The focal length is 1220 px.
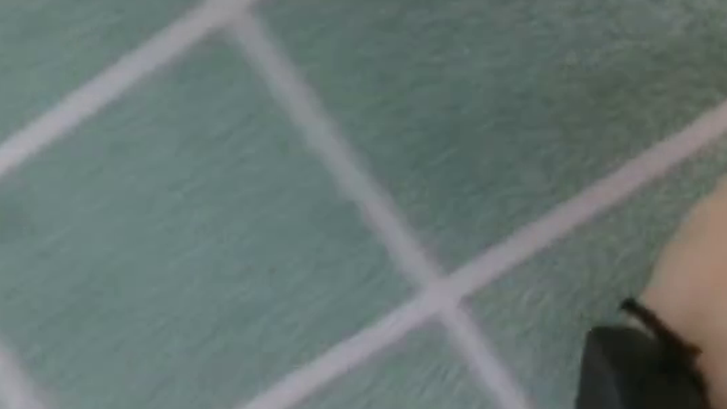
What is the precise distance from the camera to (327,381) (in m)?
0.141

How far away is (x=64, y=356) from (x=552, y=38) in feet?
0.216

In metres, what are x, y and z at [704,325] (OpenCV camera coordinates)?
(0.030, 0.011, 0.113)

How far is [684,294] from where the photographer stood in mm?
117

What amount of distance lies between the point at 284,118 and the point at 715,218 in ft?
0.150

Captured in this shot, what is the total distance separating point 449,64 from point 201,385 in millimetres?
46

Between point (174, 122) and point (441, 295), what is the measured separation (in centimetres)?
3.6

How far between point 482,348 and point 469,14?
38 millimetres

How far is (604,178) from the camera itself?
0.135m

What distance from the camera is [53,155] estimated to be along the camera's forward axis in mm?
135

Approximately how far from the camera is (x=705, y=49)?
0.132 m

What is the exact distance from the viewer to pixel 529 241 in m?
0.137

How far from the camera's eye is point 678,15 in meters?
0.131

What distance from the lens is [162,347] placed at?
0.140 meters

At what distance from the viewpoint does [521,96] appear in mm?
133

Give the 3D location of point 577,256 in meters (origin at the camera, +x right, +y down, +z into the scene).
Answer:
(0.023, 0.006, 0.137)

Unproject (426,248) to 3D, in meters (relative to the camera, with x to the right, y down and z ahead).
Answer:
(0.007, 0.005, 0.137)
